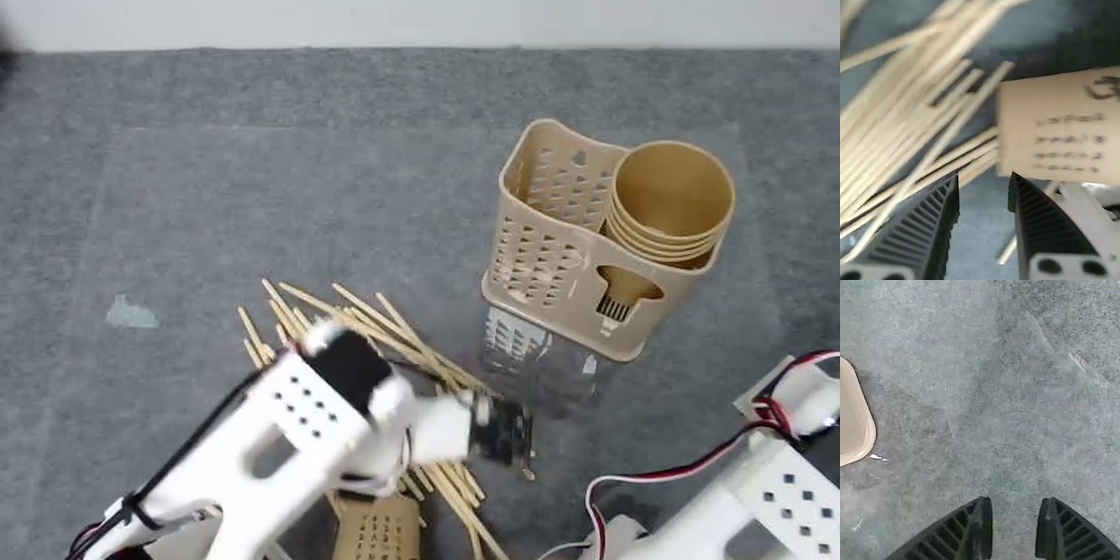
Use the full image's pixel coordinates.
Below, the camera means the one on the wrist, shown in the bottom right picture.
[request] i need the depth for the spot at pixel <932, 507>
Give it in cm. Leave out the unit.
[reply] 27.4
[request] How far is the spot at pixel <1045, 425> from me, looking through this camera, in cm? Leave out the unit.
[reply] 26.9
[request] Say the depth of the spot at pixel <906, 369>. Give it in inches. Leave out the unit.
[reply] 11.3
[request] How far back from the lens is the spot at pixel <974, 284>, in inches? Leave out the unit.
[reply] 11.3
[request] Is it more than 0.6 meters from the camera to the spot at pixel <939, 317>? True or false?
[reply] False.
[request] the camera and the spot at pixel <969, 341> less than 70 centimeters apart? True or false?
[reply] True.
